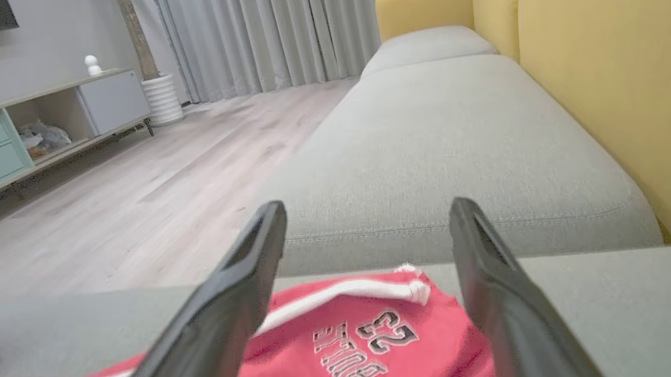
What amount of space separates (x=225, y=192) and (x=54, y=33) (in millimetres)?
1999

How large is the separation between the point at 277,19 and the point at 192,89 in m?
1.094

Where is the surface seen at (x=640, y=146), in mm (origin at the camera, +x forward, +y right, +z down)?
(537, 428, -59)

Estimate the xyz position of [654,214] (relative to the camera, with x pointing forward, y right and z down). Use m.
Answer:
(0.461, 0.385, 0.031)

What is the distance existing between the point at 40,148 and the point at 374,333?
2.700 m

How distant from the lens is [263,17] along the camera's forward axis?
11.704 feet

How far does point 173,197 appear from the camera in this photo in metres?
1.763

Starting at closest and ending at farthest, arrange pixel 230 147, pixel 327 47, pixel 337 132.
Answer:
pixel 337 132 < pixel 230 147 < pixel 327 47

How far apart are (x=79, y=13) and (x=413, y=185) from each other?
3250 millimetres

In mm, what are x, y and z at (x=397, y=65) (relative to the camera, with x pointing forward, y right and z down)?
(1541, 238, -473)

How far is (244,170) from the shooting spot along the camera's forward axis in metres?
1.887

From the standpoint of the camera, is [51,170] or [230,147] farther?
[51,170]

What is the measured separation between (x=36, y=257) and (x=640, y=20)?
1.851 m

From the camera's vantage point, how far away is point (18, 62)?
2458 mm

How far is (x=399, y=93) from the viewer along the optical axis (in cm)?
101.0

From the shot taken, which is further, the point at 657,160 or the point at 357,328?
the point at 657,160

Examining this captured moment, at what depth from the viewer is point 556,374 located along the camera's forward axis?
0.201 ft

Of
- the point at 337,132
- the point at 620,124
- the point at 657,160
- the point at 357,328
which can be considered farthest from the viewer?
the point at 337,132

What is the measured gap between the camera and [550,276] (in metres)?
0.315

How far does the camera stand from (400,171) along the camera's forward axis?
58.1cm

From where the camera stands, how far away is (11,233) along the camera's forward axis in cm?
179.0

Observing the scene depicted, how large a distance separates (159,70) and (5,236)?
2098 mm

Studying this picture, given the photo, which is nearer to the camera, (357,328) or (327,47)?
(357,328)
